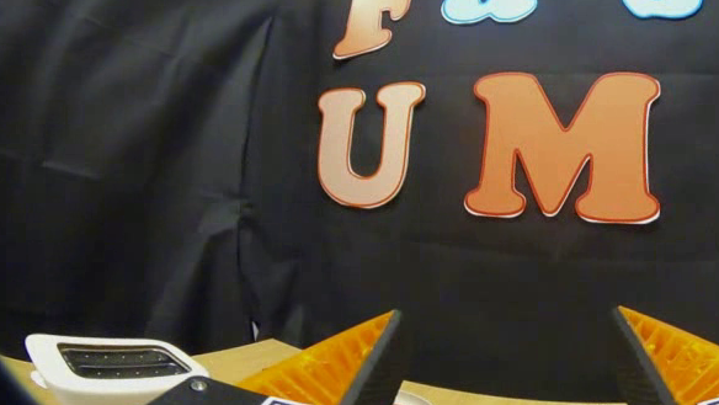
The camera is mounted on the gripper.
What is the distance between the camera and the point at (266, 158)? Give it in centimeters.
roughly 124.3 cm
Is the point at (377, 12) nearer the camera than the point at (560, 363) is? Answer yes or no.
no
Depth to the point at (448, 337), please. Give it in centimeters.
roughly 82.8 cm
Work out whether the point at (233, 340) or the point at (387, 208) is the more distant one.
the point at (233, 340)
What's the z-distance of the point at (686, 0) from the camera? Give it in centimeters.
roughly 53.5 cm
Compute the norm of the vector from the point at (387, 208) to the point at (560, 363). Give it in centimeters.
roughly 54.1 cm
